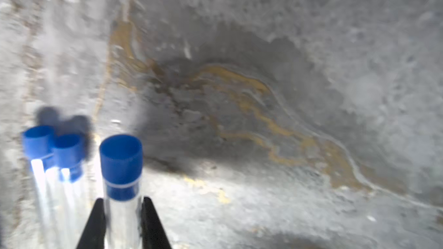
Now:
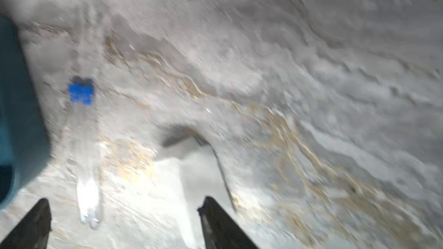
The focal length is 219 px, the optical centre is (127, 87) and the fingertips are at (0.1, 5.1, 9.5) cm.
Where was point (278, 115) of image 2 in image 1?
out of view
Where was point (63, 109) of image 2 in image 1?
[16, 170]
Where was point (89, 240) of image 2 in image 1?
out of view
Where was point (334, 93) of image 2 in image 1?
out of view
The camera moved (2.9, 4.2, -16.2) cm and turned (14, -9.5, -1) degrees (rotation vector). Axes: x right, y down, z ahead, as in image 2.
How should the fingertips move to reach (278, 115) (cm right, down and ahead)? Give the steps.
Same point in image 1: out of view, so can't triangulate
Depth ≈ 19.8 cm
Right of the camera = (x - centre x) * depth / focal length = (278 - 127) * 19.8 / 219 = 13.7 cm
Down from the camera = (y - centre y) * depth / focal length = (115 - 87) * 19.8 / 219 = 2.5 cm
Offset = (right, down, depth) - fingertips = (13.7, 2.5, 19.8) - (0.1, 5.1, 9.5) = (13.6, -2.6, 10.3) cm
Between the fingers? no
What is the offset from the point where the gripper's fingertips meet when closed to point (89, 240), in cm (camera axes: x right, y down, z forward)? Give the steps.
Same point in image 1: out of view, so can't triangulate
Depth ≈ 27.7 cm
Right of the camera ≈ -4.8 cm
Down from the camera ≈ 18.1 cm
Offset = (right, down, depth) - fingertips = (-4.8, 18.1, 27.7) - (0.1, 5.1, 9.5) = (-4.9, 13.0, 18.2) cm
Between the fingers? no
